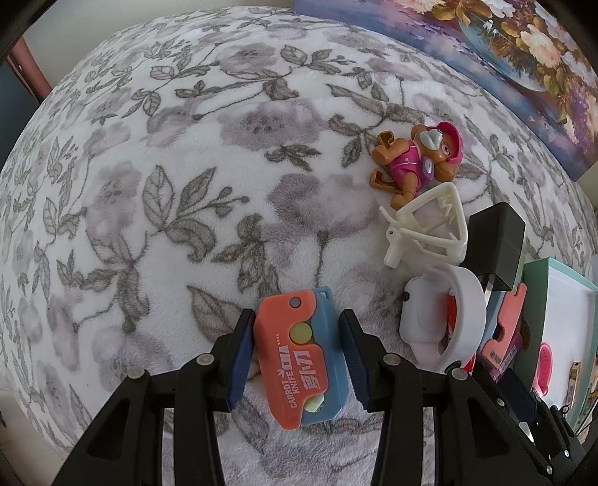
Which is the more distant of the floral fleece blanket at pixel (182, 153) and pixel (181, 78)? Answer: pixel (181, 78)
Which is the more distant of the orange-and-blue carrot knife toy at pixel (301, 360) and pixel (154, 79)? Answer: pixel (154, 79)
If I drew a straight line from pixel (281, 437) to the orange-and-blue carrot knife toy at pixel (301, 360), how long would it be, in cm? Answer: 6.4
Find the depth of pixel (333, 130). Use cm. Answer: 15.9
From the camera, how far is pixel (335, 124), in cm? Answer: 16.1
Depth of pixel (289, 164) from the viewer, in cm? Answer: 14.9
